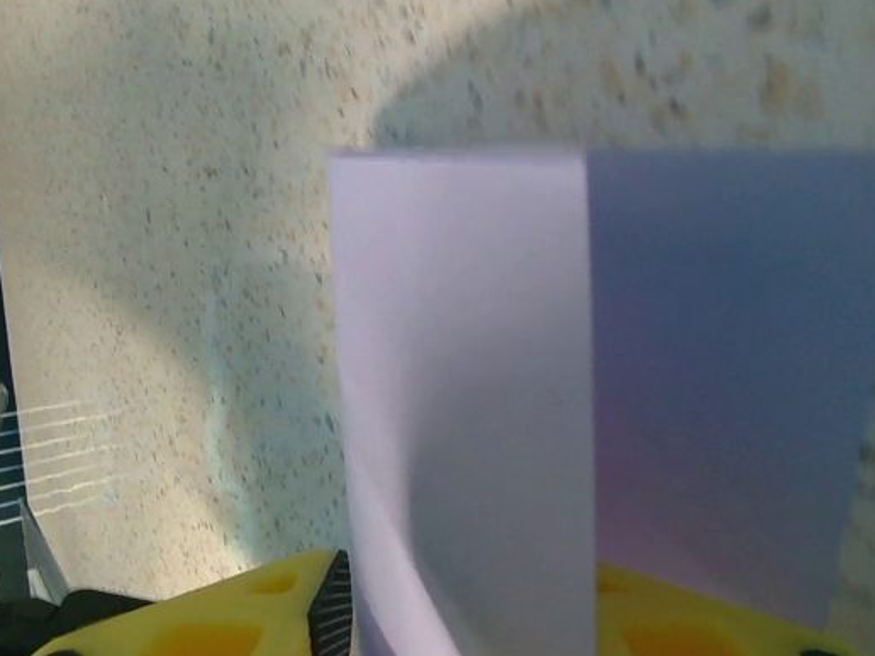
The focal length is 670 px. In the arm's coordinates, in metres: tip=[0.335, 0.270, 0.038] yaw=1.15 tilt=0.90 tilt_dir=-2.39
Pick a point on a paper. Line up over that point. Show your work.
Paper: at (611, 353)
Going straight down, the gripper lands at: (568, 522)
Gap right in the image ≈ 0.009 m
Gap up in the image ≈ 0.031 m
Image right, in the arm's axes = (cos(yaw), sin(yaw)) = (cos(1.15), sin(1.15)) = (0.408, 0.913)
Image up, in the arm's axes = (-sin(yaw), cos(yaw)) = (-0.913, 0.408)
Move = gap right · image right + gap up · image up = 0.009 · (0.408, 0.913) + 0.031 · (-0.913, 0.408) = (-0.025, 0.021) m
New position = tip + move = (0.335, 0.270) + (-0.025, 0.021) = (0.310, 0.291) m
Length of the move = √((-0.025)² + 0.021²) = 0.033 m
Lined up already (within 0.02 m)? 0.033 ≥ 0.02, so no
